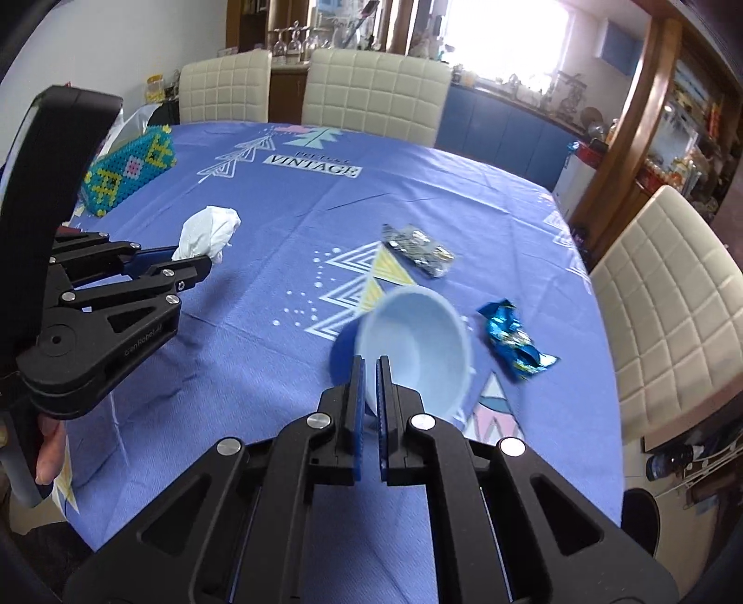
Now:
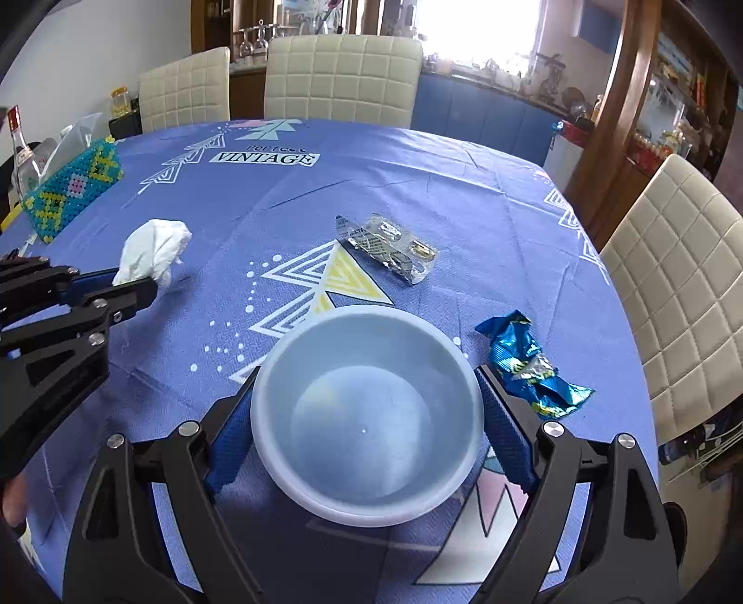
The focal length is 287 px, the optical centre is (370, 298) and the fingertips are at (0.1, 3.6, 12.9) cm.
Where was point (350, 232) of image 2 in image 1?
[393, 236]
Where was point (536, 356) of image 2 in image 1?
[517, 330]
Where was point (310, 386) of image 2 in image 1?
[373, 339]
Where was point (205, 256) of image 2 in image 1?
[276, 243]
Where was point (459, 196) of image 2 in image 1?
[473, 213]
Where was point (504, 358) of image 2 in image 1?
[495, 331]
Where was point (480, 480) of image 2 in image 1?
[476, 411]
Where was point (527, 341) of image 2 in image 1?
[511, 319]
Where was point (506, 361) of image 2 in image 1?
[497, 332]
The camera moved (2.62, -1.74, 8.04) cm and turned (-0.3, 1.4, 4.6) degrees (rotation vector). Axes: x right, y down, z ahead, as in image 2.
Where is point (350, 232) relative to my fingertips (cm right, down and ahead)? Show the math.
In image 1: (393, 236)
Lens distortion: small
With the camera's turn undone = (393, 236) rotated by (0.3, -1.4, -4.6) degrees = (381, 233)
Shift in x = 381 - 350 = 31 px
Pixels from centre = 381 - 370 = 11 px
Depth = (focal length * move right - pixels from centre * move ahead) / shift = (287 * 2.62 - 11 * 8.04) / 31 = (751.94 - 88.44) / 31 = 663.5 / 31 = 21.4 cm
Right of the camera: about -1.5 cm
Down from the camera: about -5.1 cm
Offset = (right, down, depth) - fingertips = (-1.5, -5.1, 21.4) - (0.1, 3.6, 12.9) = (-1.6, -8.7, 8.5) cm
Would closing now pinch that exact spot? no
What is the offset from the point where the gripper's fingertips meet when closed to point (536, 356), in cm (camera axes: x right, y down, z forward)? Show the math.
In image 1: (517, 330)
Lens distortion: too large to triangulate
Depth by eye: about 14.2 cm
Right of the camera: about 9.5 cm
Down from the camera: about 3.3 cm
Offset = (right, down, depth) - fingertips = (9.5, 3.3, 14.2) - (0.1, 3.6, 12.9) = (9.4, -0.3, 1.3) cm
Would closing now pinch that exact spot? no
